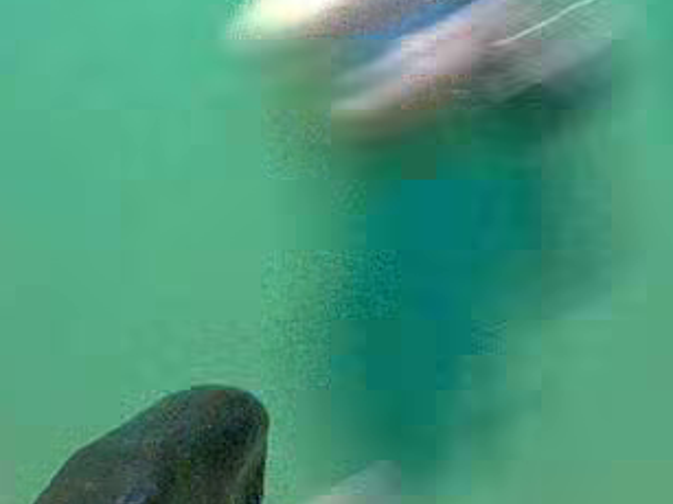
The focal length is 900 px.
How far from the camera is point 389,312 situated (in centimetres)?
18.5

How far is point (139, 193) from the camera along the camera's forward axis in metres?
0.153

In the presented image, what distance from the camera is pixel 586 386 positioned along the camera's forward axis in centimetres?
23.0

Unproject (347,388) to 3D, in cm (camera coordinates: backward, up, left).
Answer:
(-18.2, -2.8, -0.2)

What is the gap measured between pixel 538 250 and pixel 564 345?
0.028 m

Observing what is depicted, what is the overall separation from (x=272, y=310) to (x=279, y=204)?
1.9 cm

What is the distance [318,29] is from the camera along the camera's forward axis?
16.7 centimetres

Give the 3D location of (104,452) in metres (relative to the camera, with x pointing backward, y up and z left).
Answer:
(-0.083, -0.018, 0.021)

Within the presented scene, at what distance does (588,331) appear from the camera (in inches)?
8.90

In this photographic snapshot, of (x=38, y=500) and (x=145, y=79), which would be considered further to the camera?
(x=145, y=79)

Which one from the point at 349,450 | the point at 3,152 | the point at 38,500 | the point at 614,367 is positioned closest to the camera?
the point at 38,500

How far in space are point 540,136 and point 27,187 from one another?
0.111 m

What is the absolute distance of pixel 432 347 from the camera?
194mm

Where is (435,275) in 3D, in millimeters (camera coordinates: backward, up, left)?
(-191, -5, -21)

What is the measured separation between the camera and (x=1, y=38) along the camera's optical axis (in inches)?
5.50

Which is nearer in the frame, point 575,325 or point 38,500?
point 38,500

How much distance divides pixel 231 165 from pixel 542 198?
80mm

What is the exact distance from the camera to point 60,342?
149mm

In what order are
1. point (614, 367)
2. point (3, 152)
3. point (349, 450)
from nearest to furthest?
point (3, 152) → point (349, 450) → point (614, 367)

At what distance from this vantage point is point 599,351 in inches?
9.09

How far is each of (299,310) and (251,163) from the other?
2.9cm

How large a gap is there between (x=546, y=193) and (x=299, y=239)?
0.068 meters

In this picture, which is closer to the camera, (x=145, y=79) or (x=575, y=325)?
(x=145, y=79)
